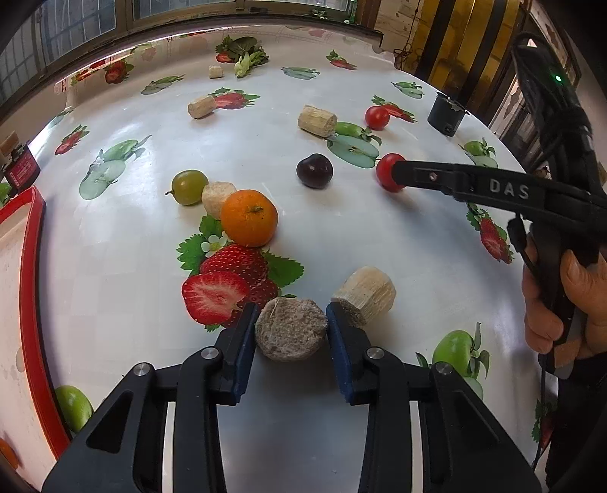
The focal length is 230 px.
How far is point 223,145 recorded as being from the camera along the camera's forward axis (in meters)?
0.204

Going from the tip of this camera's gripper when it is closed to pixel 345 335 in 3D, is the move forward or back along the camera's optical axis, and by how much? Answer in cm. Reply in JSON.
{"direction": "back", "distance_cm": 3.9}

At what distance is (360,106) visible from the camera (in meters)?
0.296

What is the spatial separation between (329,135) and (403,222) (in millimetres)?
125

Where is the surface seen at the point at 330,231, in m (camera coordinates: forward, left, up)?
(0.165, -0.028, 0.013)

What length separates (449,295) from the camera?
148 mm

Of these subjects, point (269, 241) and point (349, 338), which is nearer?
point (349, 338)

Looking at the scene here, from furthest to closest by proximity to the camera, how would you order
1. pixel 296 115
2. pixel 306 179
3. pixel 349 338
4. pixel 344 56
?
pixel 344 56, pixel 296 115, pixel 306 179, pixel 349 338

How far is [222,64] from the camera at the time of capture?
1.180 feet

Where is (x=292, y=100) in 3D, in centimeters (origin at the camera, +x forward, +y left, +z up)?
(27.4, -0.1, 20.3)

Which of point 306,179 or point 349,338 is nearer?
point 349,338

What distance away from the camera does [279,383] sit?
0.110m

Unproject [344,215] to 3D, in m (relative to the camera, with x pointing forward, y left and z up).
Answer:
(0.173, -0.040, 0.025)

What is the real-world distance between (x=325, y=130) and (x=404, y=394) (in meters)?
0.230

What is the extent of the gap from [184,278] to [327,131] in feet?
0.632

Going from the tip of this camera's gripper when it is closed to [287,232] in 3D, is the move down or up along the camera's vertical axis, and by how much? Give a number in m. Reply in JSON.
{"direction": "up", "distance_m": 0.046}

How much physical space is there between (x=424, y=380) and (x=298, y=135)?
0.764 feet

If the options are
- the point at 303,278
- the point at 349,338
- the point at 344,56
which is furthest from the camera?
the point at 344,56

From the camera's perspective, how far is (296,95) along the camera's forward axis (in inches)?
11.26

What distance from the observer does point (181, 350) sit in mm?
111

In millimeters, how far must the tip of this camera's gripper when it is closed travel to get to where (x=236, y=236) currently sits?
53

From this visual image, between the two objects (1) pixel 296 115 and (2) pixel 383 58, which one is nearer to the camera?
(1) pixel 296 115

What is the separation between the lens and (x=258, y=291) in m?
0.136

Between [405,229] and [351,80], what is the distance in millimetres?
373

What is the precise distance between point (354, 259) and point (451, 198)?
0.510ft

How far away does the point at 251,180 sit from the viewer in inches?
7.14

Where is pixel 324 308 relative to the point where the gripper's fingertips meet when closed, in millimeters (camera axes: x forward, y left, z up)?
(4, -19, 0)
